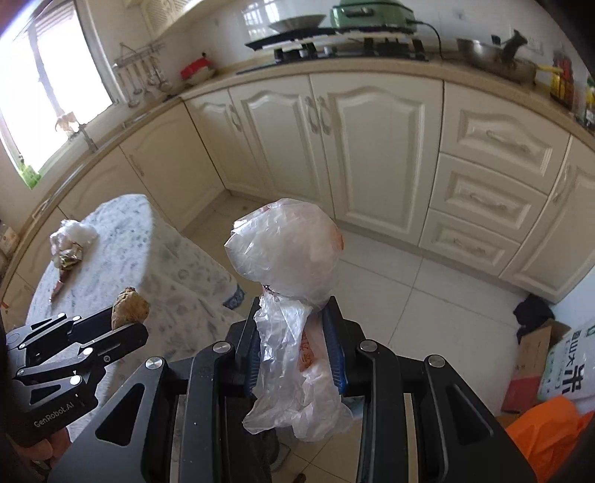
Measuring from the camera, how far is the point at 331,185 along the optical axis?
903 millimetres

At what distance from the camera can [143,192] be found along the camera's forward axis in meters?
0.974

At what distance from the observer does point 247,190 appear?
1300 mm

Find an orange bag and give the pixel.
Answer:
(550, 427)

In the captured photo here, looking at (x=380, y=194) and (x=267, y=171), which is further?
(x=267, y=171)

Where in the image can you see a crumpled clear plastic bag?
(286, 253)

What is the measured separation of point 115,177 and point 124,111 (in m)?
0.702

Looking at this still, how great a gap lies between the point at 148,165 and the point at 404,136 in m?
1.121

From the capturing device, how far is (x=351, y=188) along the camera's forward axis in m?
0.850

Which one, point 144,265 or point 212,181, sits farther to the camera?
point 212,181

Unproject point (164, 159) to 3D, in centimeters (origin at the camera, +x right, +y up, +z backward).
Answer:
(-66.4, 44.2, -100.5)

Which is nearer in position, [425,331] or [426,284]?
[425,331]

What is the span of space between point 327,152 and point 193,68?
4.265 feet

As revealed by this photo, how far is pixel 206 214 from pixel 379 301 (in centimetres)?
110.6

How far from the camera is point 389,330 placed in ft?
2.492

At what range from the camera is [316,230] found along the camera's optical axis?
0.314 feet

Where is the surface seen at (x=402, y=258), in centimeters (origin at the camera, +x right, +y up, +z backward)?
(48.3, -6.2, -92.6)

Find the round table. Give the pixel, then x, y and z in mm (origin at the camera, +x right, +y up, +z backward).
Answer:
[123, 260], at (-235, -22, -256)

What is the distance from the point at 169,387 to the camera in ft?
0.199

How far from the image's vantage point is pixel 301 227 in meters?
0.094
